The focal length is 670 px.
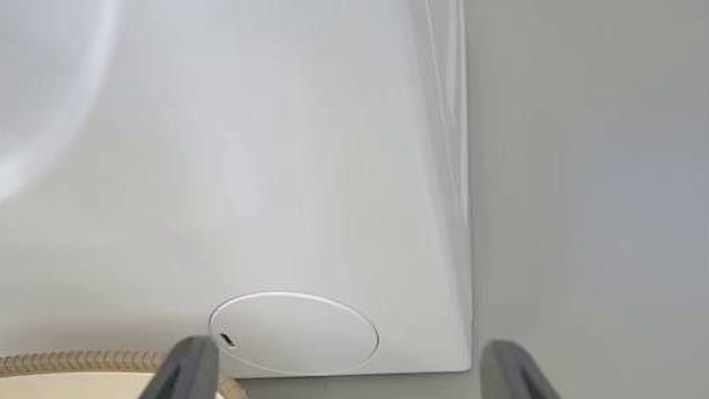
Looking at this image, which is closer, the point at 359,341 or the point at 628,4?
the point at 359,341

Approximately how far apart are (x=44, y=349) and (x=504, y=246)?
0.334 meters

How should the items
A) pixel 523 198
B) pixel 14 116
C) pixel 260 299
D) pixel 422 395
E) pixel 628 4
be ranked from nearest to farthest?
pixel 14 116
pixel 260 299
pixel 422 395
pixel 523 198
pixel 628 4

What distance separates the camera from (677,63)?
580 millimetres

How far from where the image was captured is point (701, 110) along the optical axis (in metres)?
0.542

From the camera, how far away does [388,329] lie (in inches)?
15.17

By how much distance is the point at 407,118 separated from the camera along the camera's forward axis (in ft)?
0.862

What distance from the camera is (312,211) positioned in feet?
1.009

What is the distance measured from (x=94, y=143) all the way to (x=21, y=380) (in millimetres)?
174

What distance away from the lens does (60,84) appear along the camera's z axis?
10.90 inches

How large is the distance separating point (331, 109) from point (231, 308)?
16.5 centimetres

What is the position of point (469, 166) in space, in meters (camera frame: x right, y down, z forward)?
(0.095, -0.026, 0.553)

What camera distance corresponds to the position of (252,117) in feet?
0.873

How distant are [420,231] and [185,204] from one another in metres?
0.111

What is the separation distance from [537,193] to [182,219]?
30.3 cm

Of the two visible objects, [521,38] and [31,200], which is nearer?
[31,200]

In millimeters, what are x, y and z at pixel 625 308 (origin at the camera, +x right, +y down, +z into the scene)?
(180, 73, 442)

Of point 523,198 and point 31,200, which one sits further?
point 523,198

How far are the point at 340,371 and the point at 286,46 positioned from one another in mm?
255

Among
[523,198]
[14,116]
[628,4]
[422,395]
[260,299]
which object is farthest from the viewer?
[628,4]

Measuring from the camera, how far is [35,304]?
39.2cm

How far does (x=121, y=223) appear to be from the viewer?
0.325 m

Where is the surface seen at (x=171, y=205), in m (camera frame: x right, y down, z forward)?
(-0.085, 0.003, 0.311)
